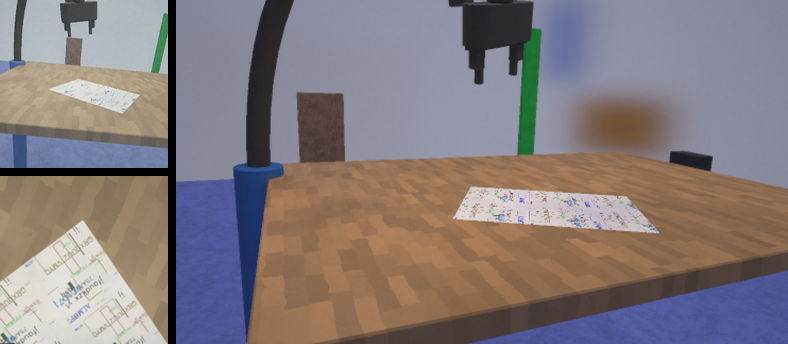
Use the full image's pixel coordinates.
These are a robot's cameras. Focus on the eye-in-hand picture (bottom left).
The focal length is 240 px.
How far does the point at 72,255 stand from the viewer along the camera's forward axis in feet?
1.061

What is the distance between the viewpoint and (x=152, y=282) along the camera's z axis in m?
0.354

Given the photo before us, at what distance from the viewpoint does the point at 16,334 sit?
31.0cm

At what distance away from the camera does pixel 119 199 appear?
13.24 inches

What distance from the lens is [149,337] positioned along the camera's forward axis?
1.172 feet

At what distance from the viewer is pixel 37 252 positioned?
0.312m

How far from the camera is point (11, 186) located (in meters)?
0.301
